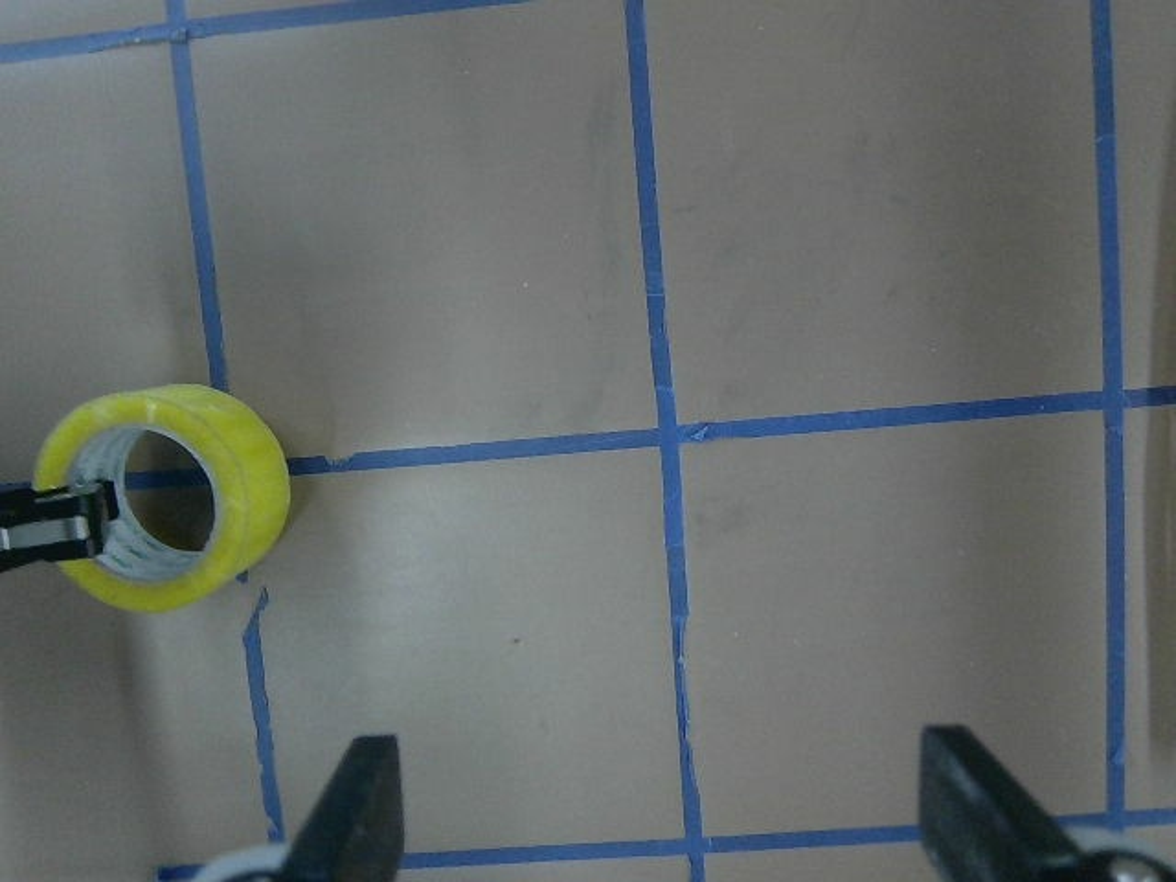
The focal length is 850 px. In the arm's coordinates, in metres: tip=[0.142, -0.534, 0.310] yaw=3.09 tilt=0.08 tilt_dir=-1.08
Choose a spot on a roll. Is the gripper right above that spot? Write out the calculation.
Roll: pixel (140, 574)
Going straight down, the gripper lands at: (638, 518)
Error right in the image ≈ -0.256 m
Error up in the image ≈ -0.017 m
Image right, in the arm's axes = (cos(yaw), sin(yaw)) = (cos(3.09), sin(3.09)) = (-0.999, 0.052)
Image up, in the arm's axes = (-sin(yaw), cos(yaw)) = (-0.052, -0.999)
Move = error right × image right + error up × image up = -0.256 × (-0.999, 0.052) + (-0.017) × (-0.052, -0.999) = (0.257, 0.004) m
Goal = tip + move = (0.142, -0.534) + (0.257, 0.004) = (0.399, -0.530) m
Distance to move = √(0.257² + 0.004²) = 0.257 m
Lined up (within 0.02 m)? 0.257 ≥ 0.02, so no
